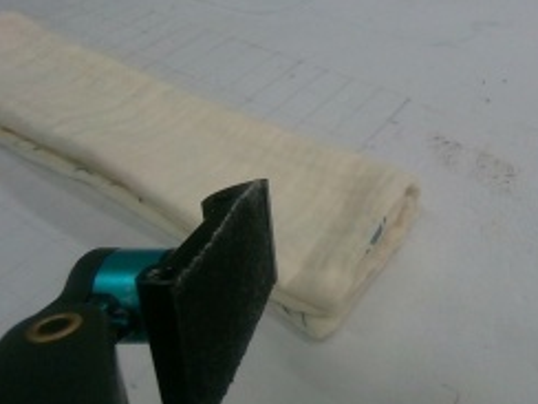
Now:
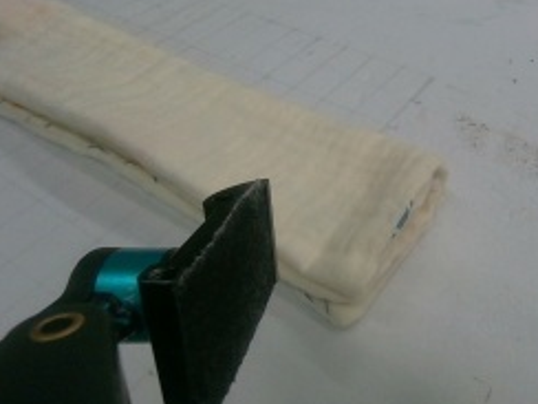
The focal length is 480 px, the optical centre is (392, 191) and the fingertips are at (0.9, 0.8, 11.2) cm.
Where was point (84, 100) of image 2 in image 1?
[73, 124]
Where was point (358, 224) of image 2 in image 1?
[334, 240]
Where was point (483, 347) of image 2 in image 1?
[453, 355]
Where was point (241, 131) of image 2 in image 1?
[224, 153]
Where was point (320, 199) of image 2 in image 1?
[299, 218]
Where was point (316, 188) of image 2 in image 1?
[295, 207]
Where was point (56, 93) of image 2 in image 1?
[45, 118]
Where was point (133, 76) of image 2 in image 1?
[120, 100]
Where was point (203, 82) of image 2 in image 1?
[188, 106]
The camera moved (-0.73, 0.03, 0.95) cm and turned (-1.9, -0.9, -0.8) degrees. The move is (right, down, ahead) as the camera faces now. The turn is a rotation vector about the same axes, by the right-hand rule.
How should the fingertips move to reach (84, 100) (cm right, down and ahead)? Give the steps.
Match in image 1: (73, 124)
Lens distortion: small
With the camera's turn undone = (73, 124) rotated by (1.9, 0.9, 0.8) degrees = (83, 104)
Shift in y = 104 - 100 = 4 px, too small to triangulate
Estimated depth ~ 20.8 cm
Right of the camera ~ -13.5 cm
Down from the camera ~ -4.0 cm
Offset = (right, down, depth) - fingertips = (-13.5, -4.0, 20.8) - (0.9, 0.8, 11.2) = (-14.4, -4.8, 9.6) cm
Between the fingers? no
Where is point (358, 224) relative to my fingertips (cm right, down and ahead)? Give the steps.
Match in image 1: (334, 240)
Lens distortion: small
With the camera's turn undone = (334, 240) rotated by (1.9, 0.9, 0.8) degrees = (341, 223)
Shift in x = 341 - 358 = -17 px
Pixels from centre = 341 - 392 = -51 px
Depth = (focal length * move right - pixels from centre * move ahead) / shift = (480 * (-0.73) - (-51) * 0.95) / (-17) = (-350.4 - (-48.45)) / (-17) = -301.95 / (-17) = 17.8 cm
Right of the camera = (x - centre x) * depth / focal length = (358 - 392) * 17.8 / 480 = -1.3 cm
Down from the camera = (y - centre y) * depth / focal length = (224 - 191) * 17.8 / 480 = 1.2 cm
Offset = (right, down, depth) - fingertips = (-1.3, 1.2, 17.8) - (0.9, 0.8, 11.2) = (-2.2, 0.4, 6.6) cm
Between the fingers? no
